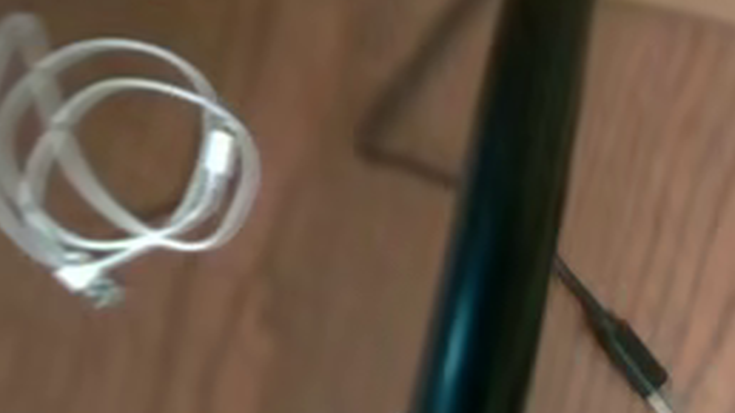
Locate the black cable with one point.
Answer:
(539, 52)

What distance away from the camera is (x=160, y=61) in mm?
418

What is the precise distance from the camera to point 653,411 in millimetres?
355

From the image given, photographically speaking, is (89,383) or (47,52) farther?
(47,52)

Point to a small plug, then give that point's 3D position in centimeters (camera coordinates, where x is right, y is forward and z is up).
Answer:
(653, 391), at (10.9, 35.6, -7.0)

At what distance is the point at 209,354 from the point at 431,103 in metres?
0.14

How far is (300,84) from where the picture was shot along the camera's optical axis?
15.95 inches

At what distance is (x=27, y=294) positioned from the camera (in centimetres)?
40.9

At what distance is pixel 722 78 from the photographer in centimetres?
37.5

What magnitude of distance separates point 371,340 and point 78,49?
0.632 feet

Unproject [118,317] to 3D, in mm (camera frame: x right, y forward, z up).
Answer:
(-108, 399, -48)

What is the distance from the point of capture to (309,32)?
16.11 inches

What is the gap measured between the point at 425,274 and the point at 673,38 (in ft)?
0.46

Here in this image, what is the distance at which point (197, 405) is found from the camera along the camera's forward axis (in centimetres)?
38.6

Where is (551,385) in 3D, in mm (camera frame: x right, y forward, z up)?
(71, 363, -70)

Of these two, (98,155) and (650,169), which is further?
(98,155)

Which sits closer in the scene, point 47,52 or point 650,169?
point 650,169

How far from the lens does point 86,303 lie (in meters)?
0.40

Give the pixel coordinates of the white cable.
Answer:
[112, 149]

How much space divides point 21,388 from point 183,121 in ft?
0.45
